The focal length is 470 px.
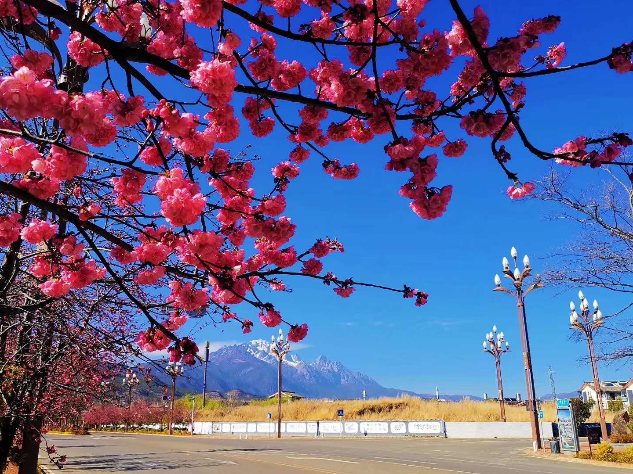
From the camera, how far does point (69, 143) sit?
133 inches

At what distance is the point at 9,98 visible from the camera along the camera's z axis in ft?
7.55

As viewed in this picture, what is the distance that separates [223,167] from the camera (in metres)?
4.31

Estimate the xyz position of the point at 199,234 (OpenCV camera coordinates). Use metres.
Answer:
(-0.83, -0.02, 3.30)

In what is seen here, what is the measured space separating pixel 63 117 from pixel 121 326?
6.78 metres

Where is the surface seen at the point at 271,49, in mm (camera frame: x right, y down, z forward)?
(-419, -1750, 4335)

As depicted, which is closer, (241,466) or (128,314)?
(128,314)

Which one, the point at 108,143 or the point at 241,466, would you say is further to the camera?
the point at 241,466

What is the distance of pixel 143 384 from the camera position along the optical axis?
68.2 m

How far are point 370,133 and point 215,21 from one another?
1.61 meters

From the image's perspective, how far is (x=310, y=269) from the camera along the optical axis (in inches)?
196

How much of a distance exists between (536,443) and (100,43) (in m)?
21.6

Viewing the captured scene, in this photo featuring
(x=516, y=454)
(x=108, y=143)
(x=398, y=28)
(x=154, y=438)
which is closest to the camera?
(x=108, y=143)

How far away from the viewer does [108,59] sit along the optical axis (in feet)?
11.3

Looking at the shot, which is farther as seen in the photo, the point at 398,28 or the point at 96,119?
the point at 398,28

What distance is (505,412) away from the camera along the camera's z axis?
118ft

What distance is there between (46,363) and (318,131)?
596 centimetres

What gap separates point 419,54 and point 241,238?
7.48ft

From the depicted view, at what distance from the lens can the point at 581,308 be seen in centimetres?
2128

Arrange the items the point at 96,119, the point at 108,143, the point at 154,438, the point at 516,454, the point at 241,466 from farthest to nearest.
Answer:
the point at 154,438 > the point at 516,454 > the point at 241,466 > the point at 108,143 > the point at 96,119

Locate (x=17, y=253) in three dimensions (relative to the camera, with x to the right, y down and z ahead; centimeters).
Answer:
(-384, 21, 596)

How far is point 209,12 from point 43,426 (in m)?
11.0

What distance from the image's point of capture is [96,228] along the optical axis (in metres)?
3.27
